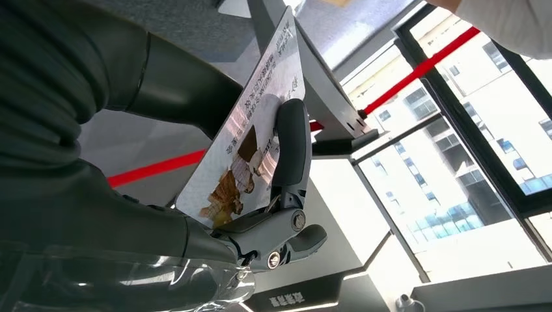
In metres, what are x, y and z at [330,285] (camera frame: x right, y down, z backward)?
(0.678, 1.563, -3.452)

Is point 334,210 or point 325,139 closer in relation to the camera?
point 325,139

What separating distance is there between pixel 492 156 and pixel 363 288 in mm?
2032

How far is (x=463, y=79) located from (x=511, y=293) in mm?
2345

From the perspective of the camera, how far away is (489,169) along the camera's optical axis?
305.3 cm

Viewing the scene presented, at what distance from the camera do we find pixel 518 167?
9.790 ft

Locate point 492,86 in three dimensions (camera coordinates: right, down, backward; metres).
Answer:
(2.351, -0.795, -3.008)

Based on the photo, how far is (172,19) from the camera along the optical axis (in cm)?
142.1

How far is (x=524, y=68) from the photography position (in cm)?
281.8

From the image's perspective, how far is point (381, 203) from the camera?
160.51 inches

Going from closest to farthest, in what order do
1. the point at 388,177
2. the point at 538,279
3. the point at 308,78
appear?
the point at 308,78 < the point at 538,279 < the point at 388,177

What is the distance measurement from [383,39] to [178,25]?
2.69 meters

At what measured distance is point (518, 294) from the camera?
2867mm

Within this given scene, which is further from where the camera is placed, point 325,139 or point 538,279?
point 538,279

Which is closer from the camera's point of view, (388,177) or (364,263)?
(364,263)

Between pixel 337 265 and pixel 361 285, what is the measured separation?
0.33 meters

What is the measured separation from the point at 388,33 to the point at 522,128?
1.75m

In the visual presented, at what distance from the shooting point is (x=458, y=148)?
336.4 centimetres

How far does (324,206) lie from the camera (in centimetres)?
327.6

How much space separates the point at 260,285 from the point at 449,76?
3.82m

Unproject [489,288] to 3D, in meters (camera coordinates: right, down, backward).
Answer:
(2.314, 1.394, -2.997)

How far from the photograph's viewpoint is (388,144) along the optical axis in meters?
3.86

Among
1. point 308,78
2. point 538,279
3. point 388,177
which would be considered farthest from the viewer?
point 388,177
